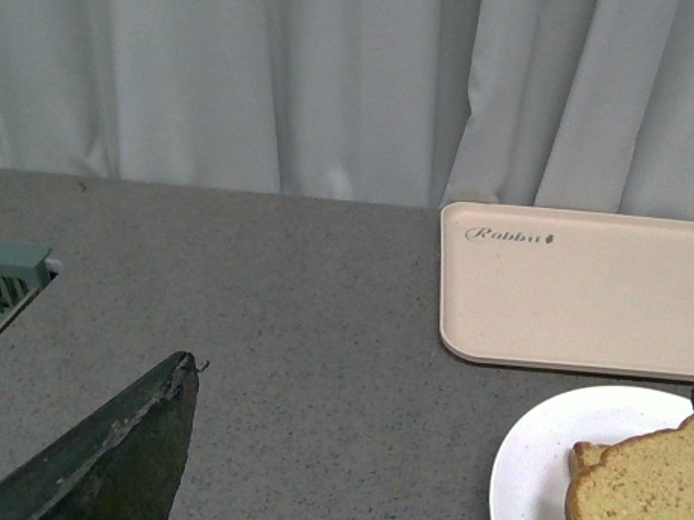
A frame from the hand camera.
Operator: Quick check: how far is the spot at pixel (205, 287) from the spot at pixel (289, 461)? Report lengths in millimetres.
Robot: About 225 millimetres.
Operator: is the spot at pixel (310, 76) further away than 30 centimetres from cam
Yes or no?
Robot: Yes.
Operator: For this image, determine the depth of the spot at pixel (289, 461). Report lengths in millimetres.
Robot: About 408 millimetres.
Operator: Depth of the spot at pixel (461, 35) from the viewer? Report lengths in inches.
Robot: About 23.9 inches.
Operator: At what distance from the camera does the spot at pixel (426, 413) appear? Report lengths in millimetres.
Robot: About 447 millimetres.
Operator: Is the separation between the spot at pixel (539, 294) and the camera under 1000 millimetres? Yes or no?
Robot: Yes.
